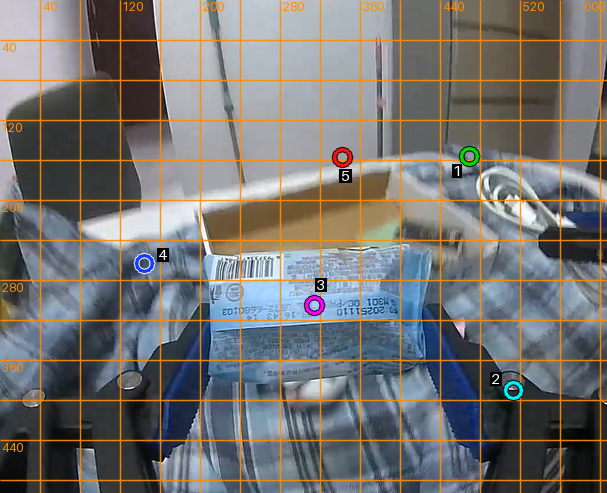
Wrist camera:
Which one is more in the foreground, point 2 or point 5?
point 2
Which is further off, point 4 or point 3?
point 4
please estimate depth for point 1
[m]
0.543
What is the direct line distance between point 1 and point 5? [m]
1.058
